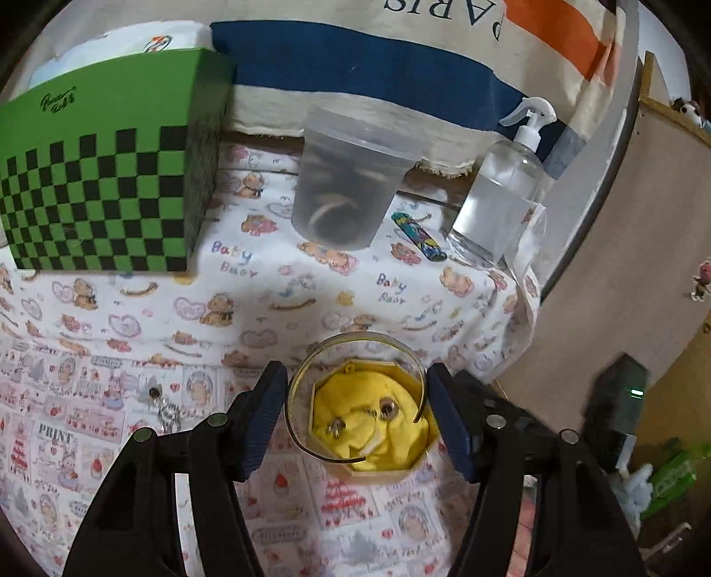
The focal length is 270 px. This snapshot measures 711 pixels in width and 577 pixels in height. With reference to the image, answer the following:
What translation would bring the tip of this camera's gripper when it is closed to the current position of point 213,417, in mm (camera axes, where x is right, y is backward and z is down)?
(-46, 56, 5)

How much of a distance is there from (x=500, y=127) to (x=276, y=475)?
424 mm

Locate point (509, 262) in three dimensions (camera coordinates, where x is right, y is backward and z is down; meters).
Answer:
(0.189, -0.291, -0.041)

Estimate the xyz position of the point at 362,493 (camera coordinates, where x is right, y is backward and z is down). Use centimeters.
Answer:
(0.8, -19.7, 17.6)

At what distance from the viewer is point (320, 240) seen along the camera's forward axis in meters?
0.214

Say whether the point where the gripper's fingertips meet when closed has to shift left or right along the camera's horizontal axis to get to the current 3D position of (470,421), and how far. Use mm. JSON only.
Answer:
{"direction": "right", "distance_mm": 37}

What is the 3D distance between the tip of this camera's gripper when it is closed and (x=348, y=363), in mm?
140

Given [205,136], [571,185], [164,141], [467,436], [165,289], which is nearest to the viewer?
[467,436]

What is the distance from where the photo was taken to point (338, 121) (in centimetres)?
15.0

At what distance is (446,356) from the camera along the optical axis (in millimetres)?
357

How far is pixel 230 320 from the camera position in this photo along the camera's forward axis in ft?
0.707

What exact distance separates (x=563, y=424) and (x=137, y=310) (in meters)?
0.502

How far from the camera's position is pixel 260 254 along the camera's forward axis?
186 mm

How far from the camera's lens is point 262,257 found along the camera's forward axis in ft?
0.613

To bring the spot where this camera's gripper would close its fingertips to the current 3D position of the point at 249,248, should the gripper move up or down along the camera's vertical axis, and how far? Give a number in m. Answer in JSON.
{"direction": "up", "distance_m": 0.069}

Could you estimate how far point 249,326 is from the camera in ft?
0.744

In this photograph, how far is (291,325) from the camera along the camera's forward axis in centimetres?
24.1

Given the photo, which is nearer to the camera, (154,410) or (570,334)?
(154,410)

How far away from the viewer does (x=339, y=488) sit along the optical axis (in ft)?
0.647

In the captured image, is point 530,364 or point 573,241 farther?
point 530,364

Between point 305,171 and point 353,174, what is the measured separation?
40 mm

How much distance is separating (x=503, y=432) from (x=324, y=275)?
168mm

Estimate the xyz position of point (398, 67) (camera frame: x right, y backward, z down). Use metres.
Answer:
(0.038, -0.171, -0.197)

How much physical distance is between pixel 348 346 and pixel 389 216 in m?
0.152

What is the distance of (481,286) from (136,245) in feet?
0.997

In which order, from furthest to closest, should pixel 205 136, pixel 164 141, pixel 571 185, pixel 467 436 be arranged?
pixel 571 185
pixel 205 136
pixel 164 141
pixel 467 436

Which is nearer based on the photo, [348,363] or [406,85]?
[406,85]
